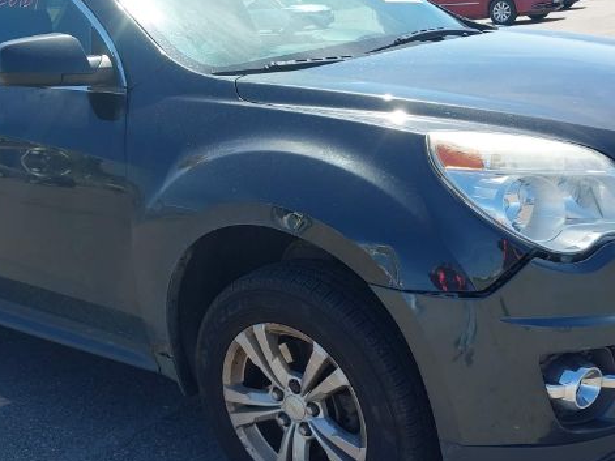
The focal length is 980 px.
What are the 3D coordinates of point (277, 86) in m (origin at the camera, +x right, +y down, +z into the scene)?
(-0.09, -0.43, 2.97)

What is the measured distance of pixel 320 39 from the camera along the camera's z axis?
3623mm

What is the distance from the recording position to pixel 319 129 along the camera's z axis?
2775mm

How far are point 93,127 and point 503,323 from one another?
63.1 inches

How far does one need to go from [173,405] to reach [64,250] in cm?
89

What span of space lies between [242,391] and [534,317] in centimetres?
103

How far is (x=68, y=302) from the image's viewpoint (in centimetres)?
361

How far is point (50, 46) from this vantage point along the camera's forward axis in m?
3.17

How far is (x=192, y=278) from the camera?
3180 millimetres

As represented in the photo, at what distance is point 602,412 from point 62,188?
76.5 inches

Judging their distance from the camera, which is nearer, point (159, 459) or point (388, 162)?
point (388, 162)

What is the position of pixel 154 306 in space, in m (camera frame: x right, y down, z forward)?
(-0.51, 0.25, 3.25)

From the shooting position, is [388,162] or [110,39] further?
[110,39]

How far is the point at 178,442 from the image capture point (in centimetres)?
369

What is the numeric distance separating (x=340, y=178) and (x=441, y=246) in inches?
13.9

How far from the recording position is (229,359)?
3.06 m

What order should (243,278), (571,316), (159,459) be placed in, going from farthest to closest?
1. (159,459)
2. (243,278)
3. (571,316)

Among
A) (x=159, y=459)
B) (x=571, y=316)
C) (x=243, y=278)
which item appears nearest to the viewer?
(x=571, y=316)

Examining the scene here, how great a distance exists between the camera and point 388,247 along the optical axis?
2549 mm

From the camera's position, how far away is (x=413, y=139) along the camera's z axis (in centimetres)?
261

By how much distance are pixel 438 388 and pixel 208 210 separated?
877mm

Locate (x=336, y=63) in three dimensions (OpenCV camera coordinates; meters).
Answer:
(0.09, -0.55, 3.29)

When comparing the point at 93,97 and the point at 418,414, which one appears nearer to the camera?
the point at 418,414
